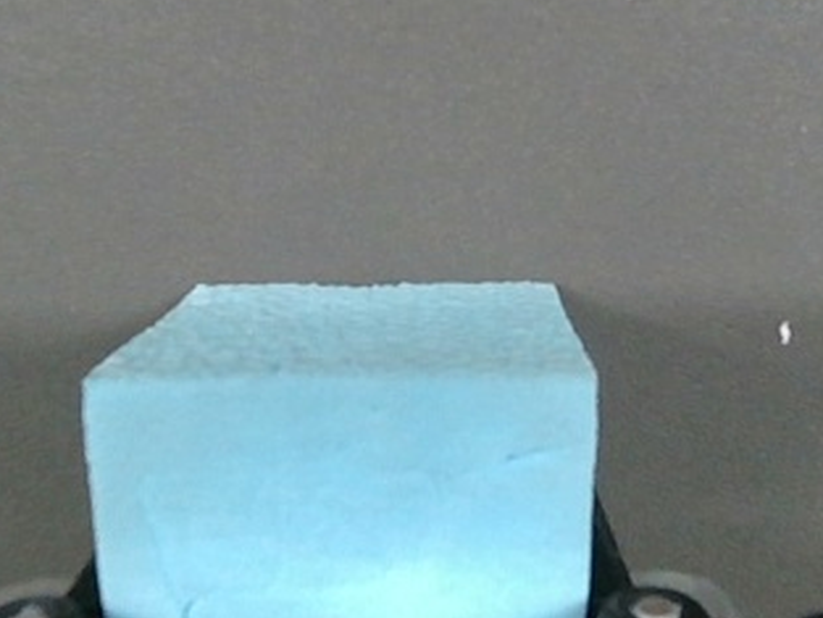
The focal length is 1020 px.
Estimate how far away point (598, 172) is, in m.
0.169
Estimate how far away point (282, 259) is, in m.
0.170
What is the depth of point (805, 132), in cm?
16.8
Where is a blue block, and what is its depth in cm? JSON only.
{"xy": [343, 472], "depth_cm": 12.0}
